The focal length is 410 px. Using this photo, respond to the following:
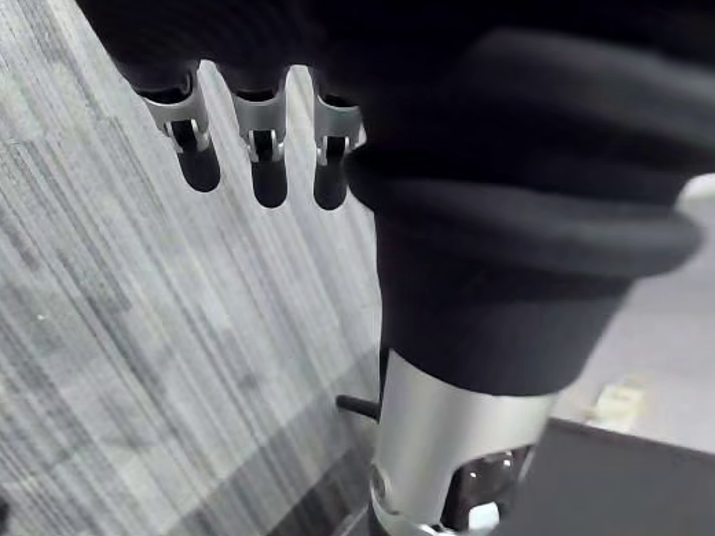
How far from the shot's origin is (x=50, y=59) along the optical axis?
52.2cm

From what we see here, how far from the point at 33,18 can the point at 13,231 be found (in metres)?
0.268

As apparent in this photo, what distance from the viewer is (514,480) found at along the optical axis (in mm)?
83

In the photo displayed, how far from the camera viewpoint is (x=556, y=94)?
4.7 cm

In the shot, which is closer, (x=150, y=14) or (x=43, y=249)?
(x=150, y=14)

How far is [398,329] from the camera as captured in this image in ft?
0.244

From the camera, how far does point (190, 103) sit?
13.2 cm

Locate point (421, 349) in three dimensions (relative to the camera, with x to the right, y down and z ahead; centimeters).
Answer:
(1.1, 1.4, 7.1)

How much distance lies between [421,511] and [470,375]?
0.123 ft

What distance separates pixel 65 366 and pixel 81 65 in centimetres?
40.4

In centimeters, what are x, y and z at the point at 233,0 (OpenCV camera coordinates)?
(-1.9, -4.2, 6.4)

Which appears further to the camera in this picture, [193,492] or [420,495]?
[193,492]

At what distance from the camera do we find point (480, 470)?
7.7 centimetres

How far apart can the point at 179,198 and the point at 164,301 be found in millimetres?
161

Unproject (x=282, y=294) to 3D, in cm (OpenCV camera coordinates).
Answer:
(-14.0, 5.0, 77.5)

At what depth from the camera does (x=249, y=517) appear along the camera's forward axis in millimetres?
743

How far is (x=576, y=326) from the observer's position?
0.210 feet

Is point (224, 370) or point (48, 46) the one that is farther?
point (224, 370)

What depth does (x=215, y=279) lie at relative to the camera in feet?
2.253

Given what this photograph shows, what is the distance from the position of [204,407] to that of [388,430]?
680 millimetres

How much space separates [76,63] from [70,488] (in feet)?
1.871

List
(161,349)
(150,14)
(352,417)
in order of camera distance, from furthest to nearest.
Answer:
(352,417) > (161,349) > (150,14)

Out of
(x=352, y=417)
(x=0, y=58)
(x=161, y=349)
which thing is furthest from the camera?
(x=352, y=417)
